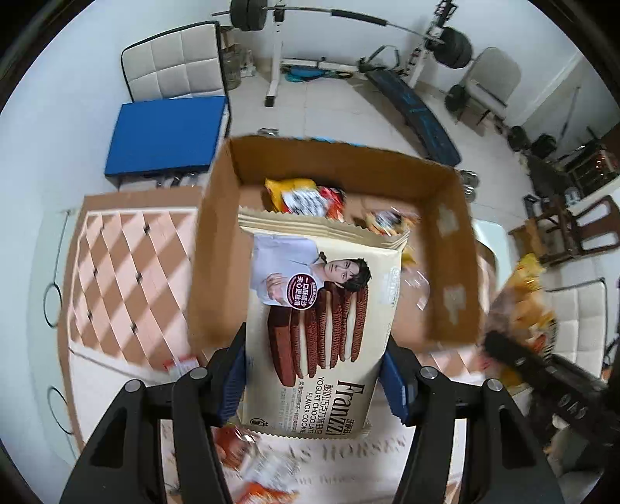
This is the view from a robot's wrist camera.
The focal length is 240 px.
The spot at [114, 219] and the spot at [364, 298] differ in depth, and the closer of them is the spot at [364, 298].
The distance from the spot at [305, 464] to the spot at [354, 316] is 338 mm.
The spot at [284, 244] has a depth from the camera of 92 mm.
